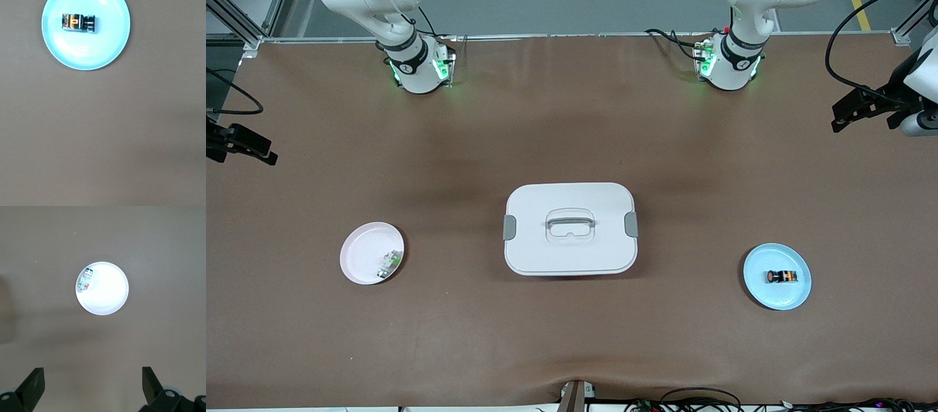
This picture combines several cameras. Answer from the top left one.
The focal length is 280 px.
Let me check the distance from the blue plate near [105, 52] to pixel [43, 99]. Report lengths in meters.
Just about 0.174 meters.
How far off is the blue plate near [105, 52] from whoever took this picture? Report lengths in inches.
23.8 inches or so.
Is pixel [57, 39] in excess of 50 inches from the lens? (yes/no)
No.
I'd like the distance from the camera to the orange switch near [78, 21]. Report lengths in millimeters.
Looks like 576 millimeters.
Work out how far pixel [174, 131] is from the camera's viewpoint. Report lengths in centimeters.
62.2 centimeters.
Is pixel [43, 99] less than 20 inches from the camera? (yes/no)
No.
